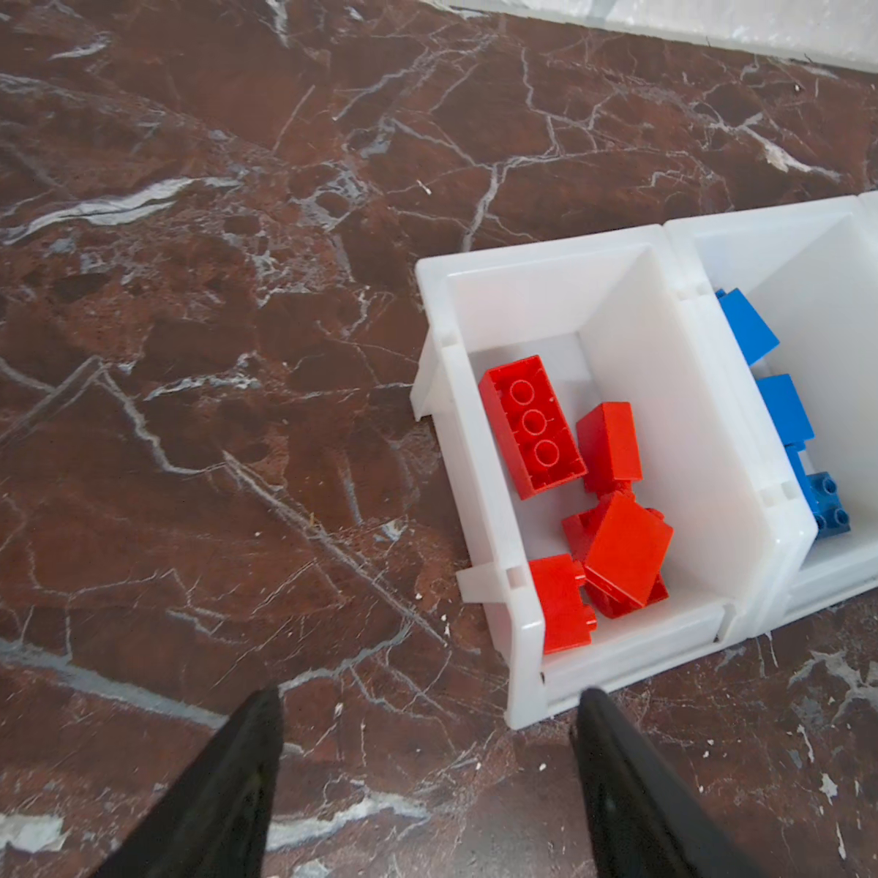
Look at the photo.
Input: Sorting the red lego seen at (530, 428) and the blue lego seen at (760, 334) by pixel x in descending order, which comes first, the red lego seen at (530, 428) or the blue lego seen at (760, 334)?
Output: The blue lego
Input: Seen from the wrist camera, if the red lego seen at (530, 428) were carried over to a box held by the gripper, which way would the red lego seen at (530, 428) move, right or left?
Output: Left
